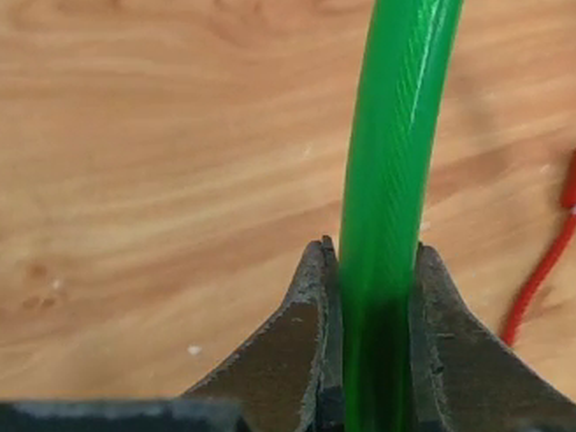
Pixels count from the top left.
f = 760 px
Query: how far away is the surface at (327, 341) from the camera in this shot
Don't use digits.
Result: ten centimetres
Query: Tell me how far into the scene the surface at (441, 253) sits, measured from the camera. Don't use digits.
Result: thirty-one centimetres
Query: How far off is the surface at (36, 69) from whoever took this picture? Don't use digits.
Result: twenty-nine centimetres
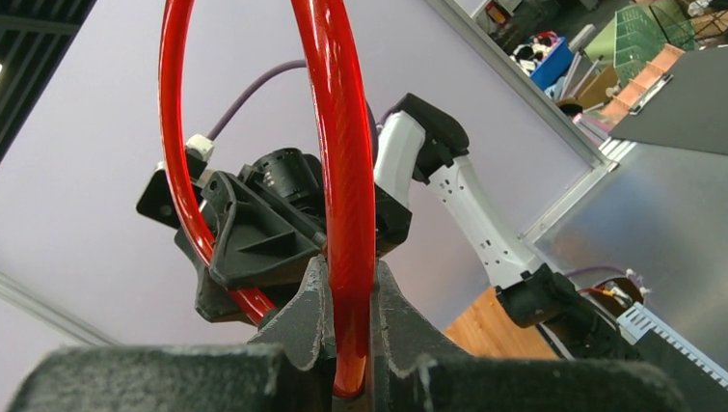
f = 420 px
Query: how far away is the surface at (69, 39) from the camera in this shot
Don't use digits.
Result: two hundred sixty-nine centimetres
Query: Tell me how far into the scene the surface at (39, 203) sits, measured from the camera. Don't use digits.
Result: eighty-three centimetres
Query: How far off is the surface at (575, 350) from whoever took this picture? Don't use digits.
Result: fifty-nine centimetres
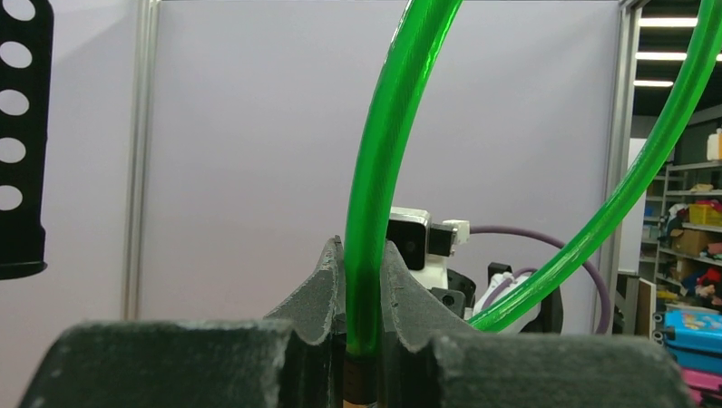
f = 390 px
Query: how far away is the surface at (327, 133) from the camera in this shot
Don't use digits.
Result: eighty-four centimetres
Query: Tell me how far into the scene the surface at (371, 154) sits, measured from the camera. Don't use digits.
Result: ten centimetres
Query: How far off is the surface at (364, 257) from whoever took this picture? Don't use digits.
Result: eleven centimetres
